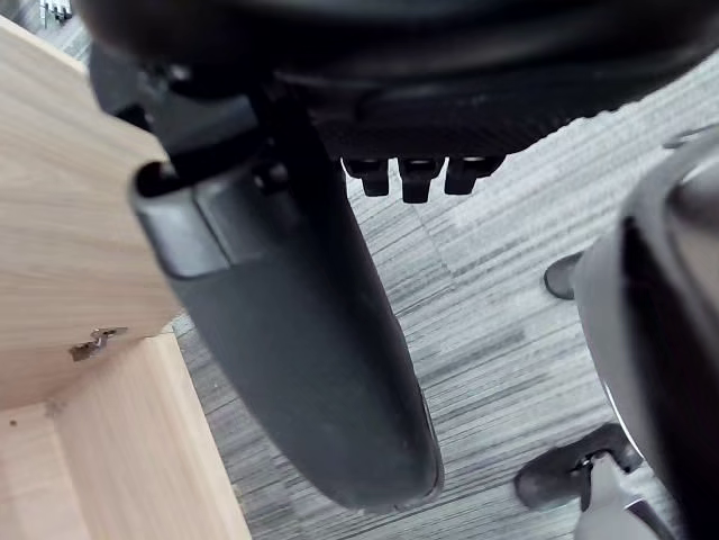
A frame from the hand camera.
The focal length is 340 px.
1. Need the closer of pixel (356, 502) and pixel (503, 349) to the camera.
pixel (356, 502)
2. Which of pixel (474, 469) and pixel (620, 413) is at the greater distance from the camera?
pixel (474, 469)
3. What's the camera depth reading for pixel (78, 453), in centimetres?
73.2 cm
4. Find the distance between pixel (306, 71) and the camera. Measure in centimetres.
4.7 cm
